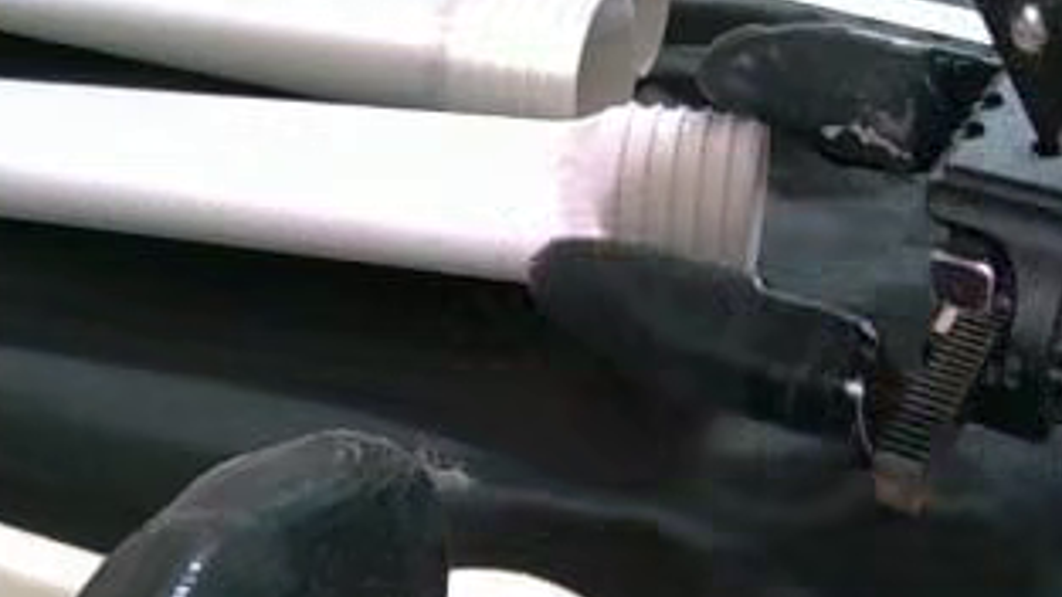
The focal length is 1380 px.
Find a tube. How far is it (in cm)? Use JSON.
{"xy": [293, 178], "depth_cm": 28.8}
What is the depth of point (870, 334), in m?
0.243
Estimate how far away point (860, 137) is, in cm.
25.1
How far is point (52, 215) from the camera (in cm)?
30.3
